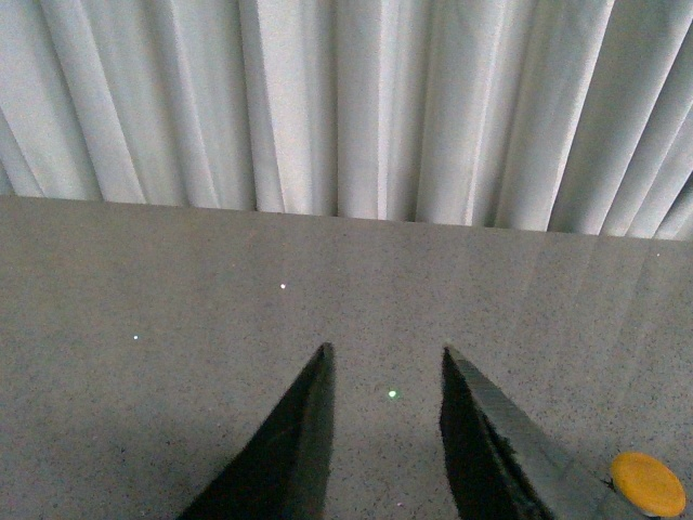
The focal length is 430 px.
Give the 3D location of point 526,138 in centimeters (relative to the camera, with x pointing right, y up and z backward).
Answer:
(25.9, 18.4, -61.6)

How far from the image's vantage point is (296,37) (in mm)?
573

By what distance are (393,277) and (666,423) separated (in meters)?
0.319

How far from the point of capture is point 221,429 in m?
0.368

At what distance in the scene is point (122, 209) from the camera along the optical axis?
0.750 metres

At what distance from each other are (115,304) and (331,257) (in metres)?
0.284

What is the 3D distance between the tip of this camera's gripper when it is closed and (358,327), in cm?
38.9

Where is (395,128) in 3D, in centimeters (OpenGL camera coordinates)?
(7.4, 20.7, -64.7)

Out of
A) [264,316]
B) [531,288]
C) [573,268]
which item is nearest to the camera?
[264,316]

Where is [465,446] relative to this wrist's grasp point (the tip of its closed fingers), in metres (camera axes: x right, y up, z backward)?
(0.014, -0.013, 0.019)

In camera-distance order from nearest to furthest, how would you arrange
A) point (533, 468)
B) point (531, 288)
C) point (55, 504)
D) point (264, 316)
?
point (533, 468) < point (55, 504) < point (264, 316) < point (531, 288)

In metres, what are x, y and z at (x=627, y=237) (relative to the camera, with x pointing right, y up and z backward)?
(0.452, 0.046, -0.689)

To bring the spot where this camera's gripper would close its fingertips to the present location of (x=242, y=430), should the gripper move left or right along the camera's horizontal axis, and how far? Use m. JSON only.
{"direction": "left", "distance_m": 0.098}

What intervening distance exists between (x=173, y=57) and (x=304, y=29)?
0.184 meters

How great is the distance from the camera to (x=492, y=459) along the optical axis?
71mm

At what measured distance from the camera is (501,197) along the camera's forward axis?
70.5cm

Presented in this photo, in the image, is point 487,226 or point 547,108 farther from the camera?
point 487,226

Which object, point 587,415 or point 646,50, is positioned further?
point 646,50

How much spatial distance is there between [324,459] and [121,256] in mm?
618

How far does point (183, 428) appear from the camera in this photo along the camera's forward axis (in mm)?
369

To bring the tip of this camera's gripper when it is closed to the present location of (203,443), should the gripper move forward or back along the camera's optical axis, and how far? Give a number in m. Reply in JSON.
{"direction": "forward", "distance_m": 0.255}

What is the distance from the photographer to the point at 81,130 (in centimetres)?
68.9

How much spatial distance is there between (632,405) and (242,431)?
355 mm

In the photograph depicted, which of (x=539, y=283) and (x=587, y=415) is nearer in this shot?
(x=587, y=415)

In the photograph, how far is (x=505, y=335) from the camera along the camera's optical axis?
0.478 m

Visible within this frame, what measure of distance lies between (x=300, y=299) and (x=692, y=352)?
0.436 metres

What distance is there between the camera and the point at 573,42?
1.691ft
